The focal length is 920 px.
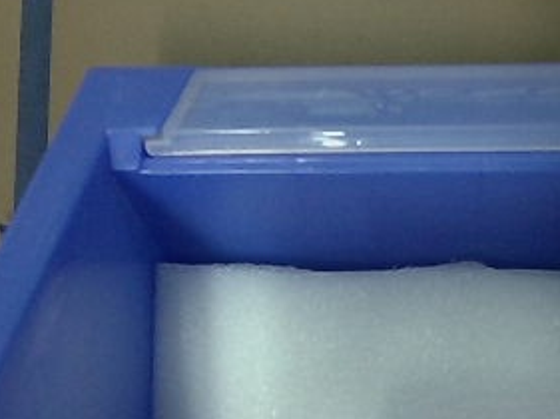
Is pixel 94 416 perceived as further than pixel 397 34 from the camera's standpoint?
No

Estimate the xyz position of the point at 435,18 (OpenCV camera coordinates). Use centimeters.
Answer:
(4.5, -5.6, 27.0)

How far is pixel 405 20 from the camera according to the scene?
271 millimetres

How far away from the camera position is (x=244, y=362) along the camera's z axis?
233 millimetres

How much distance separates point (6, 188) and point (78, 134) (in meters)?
0.08

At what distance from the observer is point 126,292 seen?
220mm

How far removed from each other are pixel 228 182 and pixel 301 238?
29 millimetres

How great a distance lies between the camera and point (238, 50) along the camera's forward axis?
0.909ft

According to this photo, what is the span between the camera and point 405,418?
22.6cm

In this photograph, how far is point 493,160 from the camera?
199 millimetres

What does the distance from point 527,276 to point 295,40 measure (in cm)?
9.9

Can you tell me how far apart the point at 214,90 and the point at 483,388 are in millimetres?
98

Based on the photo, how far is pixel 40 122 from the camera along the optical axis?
28.3 centimetres

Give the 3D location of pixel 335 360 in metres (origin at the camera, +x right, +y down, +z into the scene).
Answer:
(0.014, 0.038, 0.230)

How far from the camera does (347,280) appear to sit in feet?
0.76

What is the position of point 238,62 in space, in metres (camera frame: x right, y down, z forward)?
(-0.012, -0.043, 0.277)

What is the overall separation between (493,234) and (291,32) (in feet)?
0.30

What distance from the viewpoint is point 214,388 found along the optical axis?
0.23 metres

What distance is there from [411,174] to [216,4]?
0.10 meters

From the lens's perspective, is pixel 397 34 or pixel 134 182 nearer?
pixel 134 182
